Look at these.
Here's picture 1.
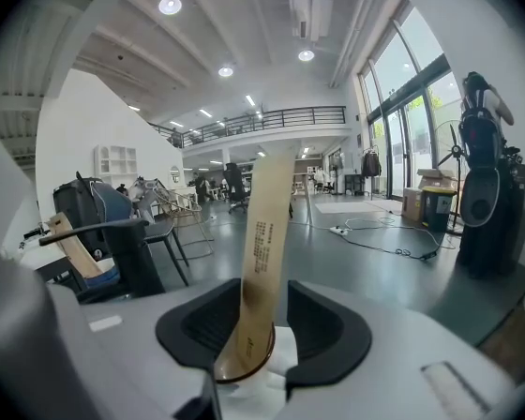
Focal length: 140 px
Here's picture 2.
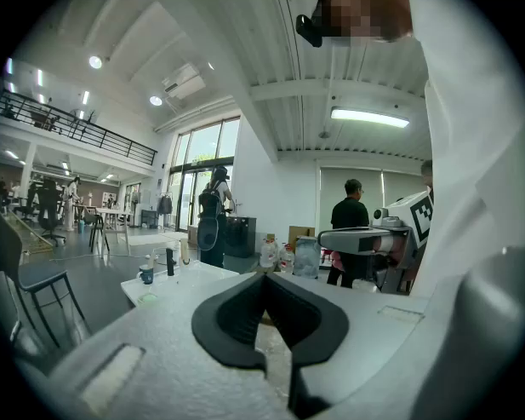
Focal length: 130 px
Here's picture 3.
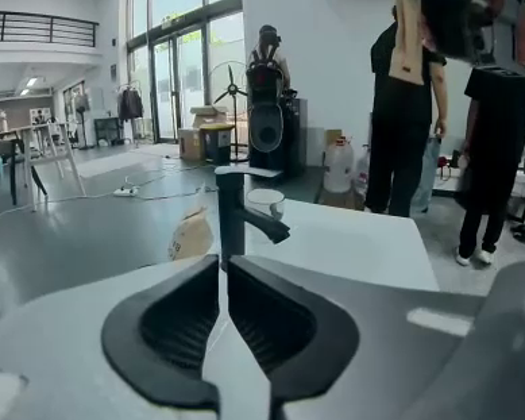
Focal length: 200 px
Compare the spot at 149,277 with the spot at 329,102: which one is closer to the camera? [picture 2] The spot at 149,277.
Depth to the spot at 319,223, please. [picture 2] 2.93 metres.
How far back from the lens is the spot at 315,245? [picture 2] 2.39 metres.
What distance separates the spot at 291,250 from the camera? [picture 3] 0.43 metres.
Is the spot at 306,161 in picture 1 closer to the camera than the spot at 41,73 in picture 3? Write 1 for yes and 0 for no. 0
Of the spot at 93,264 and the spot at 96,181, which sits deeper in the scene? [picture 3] The spot at 96,181.
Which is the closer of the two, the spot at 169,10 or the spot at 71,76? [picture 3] The spot at 169,10.
